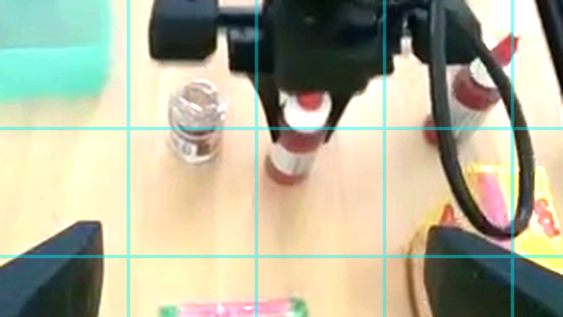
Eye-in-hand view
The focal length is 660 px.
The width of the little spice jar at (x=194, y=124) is 3.9 centimeters.
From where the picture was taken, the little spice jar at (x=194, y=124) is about 44.4 centimeters away.
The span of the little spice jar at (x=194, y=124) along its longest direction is 6.1 centimeters.
